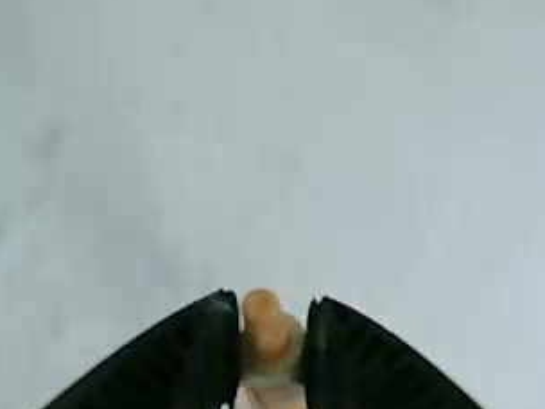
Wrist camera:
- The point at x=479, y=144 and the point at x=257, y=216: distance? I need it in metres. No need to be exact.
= 0.12
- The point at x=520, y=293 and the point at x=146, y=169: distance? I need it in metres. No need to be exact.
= 0.20
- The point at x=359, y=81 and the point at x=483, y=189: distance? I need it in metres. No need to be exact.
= 0.08
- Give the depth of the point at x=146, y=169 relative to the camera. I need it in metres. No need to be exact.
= 0.35
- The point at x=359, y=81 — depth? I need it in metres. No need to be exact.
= 0.38
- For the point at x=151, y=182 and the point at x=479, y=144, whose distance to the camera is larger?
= point at x=479, y=144
